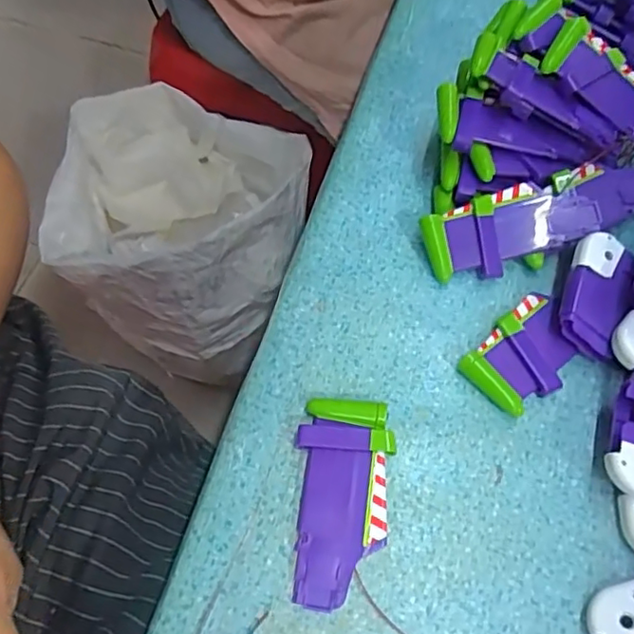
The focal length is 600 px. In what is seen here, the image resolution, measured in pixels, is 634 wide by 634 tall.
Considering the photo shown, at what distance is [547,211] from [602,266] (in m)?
0.040

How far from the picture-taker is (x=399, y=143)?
37.3 cm

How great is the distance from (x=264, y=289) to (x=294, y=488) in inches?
20.94

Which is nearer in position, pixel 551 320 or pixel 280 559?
pixel 280 559

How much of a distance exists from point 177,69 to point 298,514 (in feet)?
2.482

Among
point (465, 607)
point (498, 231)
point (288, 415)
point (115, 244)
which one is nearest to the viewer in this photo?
point (465, 607)

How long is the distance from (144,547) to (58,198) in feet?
1.781

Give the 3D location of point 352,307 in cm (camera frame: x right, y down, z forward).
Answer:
(1.9, -0.5, 31.6)

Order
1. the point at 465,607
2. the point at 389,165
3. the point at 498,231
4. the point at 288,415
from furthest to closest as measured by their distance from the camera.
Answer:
the point at 389,165, the point at 498,231, the point at 288,415, the point at 465,607

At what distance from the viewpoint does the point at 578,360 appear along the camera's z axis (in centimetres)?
30.4

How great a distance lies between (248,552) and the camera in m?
0.260

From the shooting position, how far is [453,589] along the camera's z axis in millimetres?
255

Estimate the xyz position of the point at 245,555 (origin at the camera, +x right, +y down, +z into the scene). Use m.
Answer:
(-0.031, 0.104, 0.260)

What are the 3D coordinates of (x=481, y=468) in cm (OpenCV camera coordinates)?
(7.7, 7.1, 27.8)

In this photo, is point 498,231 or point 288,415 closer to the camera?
point 288,415

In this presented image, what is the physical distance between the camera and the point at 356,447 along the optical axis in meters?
0.273

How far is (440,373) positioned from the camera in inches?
11.85

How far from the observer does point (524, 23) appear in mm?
336

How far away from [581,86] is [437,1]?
0.167 m

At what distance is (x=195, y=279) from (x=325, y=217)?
0.393 metres

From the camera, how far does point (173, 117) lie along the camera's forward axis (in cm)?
86.4

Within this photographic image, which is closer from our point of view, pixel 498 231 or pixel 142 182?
pixel 498 231

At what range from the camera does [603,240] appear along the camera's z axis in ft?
1.012
